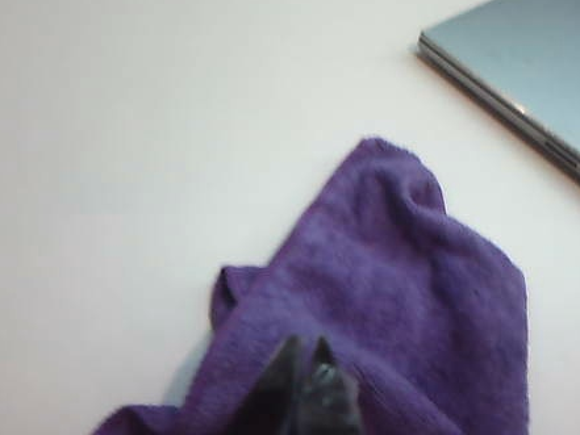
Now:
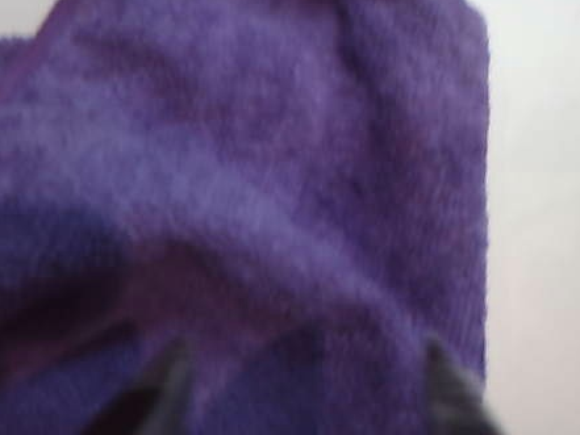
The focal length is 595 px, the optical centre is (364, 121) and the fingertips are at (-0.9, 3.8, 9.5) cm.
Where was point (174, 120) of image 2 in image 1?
[334, 320]
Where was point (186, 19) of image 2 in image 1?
[344, 261]
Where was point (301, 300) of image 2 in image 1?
[415, 427]
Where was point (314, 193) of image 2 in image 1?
[416, 376]
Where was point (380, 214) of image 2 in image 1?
[458, 392]
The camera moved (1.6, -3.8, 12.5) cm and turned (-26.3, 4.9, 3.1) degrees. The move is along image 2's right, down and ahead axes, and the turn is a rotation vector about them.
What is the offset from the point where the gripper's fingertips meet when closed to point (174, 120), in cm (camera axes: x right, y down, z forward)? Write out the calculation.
Same point in image 1: (334, 320)
Lens distortion: small
With the camera's turn undone = (334, 320) rotated by (26.3, -4.9, -3.1) degrees = (287, 42)
Disparity in x = 287 - 174 = 113 px
Pixels from centre = 287 - 364 = -77 px
Depth = (focal length * move right - pixels from centre * move ahead) / disparity = (595 * 1.6 - (-77) * 12.5) / 113 = (952 - (-962.5)) / 113 = 1914.5 / 113 = 16.9 cm
Right of the camera = (x - centre x) * depth / focal length = (174 - 364) * 16.9 / 595 = -5.4 cm
Down from the camera = (y - centre y) * depth / focal length = (120 - 121) * 16.9 / 595 = 0.0 cm
From the fingertips = (right, down, depth) - fingertips = (-5.4, 0.0, 16.9) - (-0.9, 3.8, 9.5) = (-4.5, -3.8, 7.4) cm
Between the fingers? no
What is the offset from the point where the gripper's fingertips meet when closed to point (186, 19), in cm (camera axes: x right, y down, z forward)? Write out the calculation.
Same point in image 1: (344, 261)
Lens distortion: small
With the camera's turn undone = (344, 261) rotated by (26.3, -4.9, -3.1) degrees = (292, -15)
Disparity in x = 292 - 186 = 106 px
Pixels from centre = 292 - 364 = -72 px
Depth = (focal length * move right - pixels from centre * move ahead) / disparity = (595 * 1.6 - (-72) * 12.5) / 106 = (952 - (-900)) / 106 = 1852 / 106 = 17.5 cm
Right of the camera = (x - centre x) * depth / focal length = (186 - 364) * 17.5 / 595 = -5.2 cm
Down from the camera = (y - centre y) * depth / focal length = (19 - 121) * 17.5 / 595 = -3.0 cm
From the fingertips = (right, down, depth) - fingertips = (-5.2, -3.0, 17.5) - (-0.9, 3.8, 9.5) = (-4.3, -6.8, 8.0) cm
Between the fingers? no
